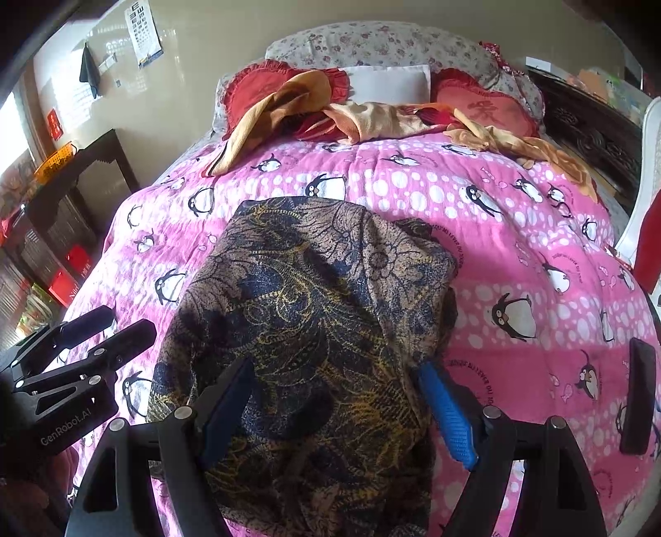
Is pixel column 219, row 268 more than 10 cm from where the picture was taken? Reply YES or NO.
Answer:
YES
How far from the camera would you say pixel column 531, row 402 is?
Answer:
~14.8 cm
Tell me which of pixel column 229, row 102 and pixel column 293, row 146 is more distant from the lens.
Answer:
pixel column 229, row 102
